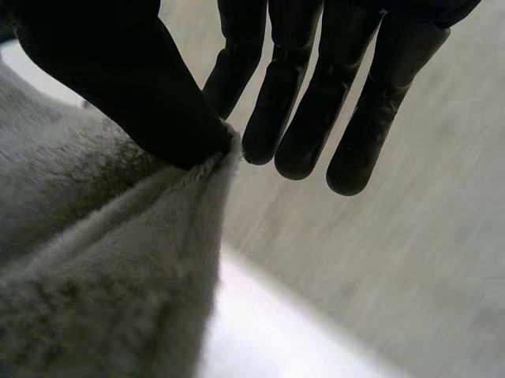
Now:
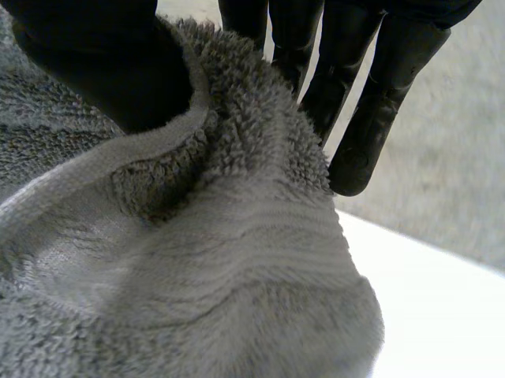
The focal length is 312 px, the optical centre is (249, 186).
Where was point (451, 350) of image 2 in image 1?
out of view
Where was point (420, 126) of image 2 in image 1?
[477, 284]
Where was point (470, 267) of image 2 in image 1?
out of view
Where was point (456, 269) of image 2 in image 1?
out of view
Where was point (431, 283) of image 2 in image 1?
out of view
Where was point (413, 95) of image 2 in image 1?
[472, 246]
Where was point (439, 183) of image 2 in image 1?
[492, 362]
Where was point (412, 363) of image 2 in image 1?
out of view
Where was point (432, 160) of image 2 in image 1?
[486, 329]
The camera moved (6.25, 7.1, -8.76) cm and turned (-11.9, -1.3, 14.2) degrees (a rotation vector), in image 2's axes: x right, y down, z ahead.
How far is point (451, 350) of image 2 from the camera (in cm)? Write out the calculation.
Same point in image 1: out of view, so can't triangulate
Depth by eye ≈ 35.1 cm
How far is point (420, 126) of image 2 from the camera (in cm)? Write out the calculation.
Same point in image 1: (477, 284)
Lens distortion: small
With the camera's turn undone = (477, 284) rotated by (11.9, 1.3, -14.2) degrees = (491, 160)
Shift in x = 491 − 420 = 71 px
Pixels from centre = 491 − 249 = 242 px
Depth = (focal length × move right − pixels from centre × move ahead) ÷ shift = (312 × 6.25 − 242 × (-8.76)) ÷ 71 = (1950 − (-2119.92)) ÷ 71 = 4069.92 ÷ 71 = 57.3 cm
